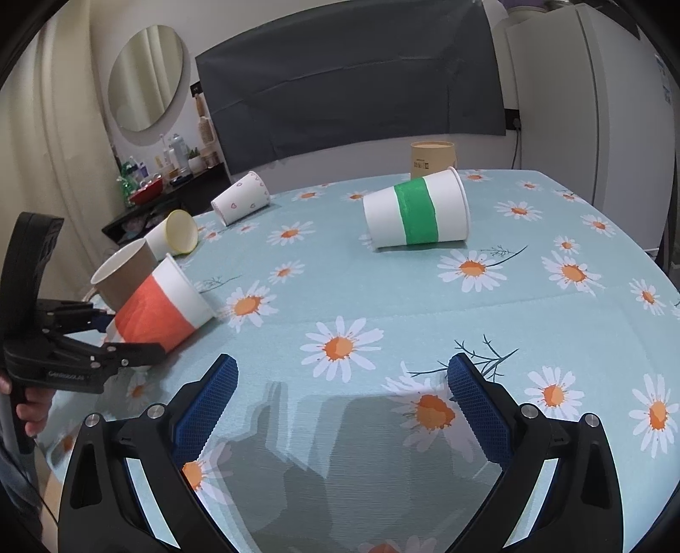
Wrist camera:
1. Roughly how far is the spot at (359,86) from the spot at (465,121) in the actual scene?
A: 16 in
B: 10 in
A
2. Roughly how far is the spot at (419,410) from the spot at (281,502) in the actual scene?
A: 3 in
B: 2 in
A
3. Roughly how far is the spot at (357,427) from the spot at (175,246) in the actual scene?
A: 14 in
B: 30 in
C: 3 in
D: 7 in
A
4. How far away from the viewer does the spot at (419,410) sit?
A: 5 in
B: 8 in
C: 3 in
A
